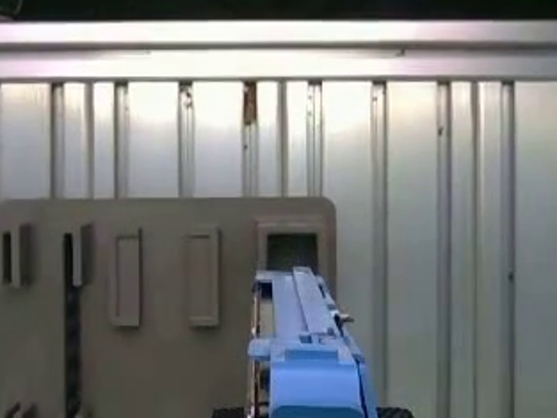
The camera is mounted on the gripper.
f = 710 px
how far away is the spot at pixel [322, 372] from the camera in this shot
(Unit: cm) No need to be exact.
13cm
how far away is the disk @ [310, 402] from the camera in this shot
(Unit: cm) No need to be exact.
13cm
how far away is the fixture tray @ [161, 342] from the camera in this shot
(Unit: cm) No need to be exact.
43cm
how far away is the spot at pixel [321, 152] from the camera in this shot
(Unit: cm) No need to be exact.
44cm
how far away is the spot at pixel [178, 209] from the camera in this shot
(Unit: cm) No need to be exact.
43cm
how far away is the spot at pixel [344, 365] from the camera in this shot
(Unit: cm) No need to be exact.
14cm
